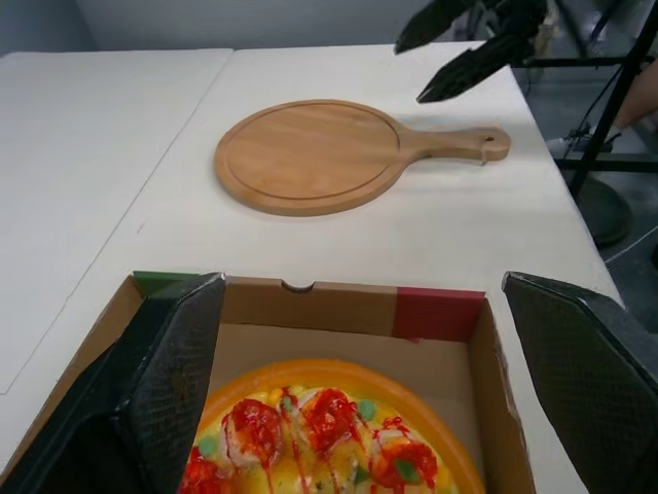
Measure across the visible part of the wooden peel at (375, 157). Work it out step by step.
Real size ≈ 28.9 cm
Endpoints: (215, 157), (504, 157)
Size in pixels = 504 - 215 = 289 px
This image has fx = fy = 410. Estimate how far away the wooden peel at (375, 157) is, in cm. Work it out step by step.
Distance from the camera = focal length * real size / size in pixels = 410 * 28.9 / 289 = 41.0 cm
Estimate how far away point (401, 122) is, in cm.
45.9
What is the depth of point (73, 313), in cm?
30.5
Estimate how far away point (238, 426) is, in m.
0.218
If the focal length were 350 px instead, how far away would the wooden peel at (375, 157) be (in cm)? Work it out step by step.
Distance from the camera = focal length * real size / size in pixels = 350 * 28.9 / 289 = 35.0 cm
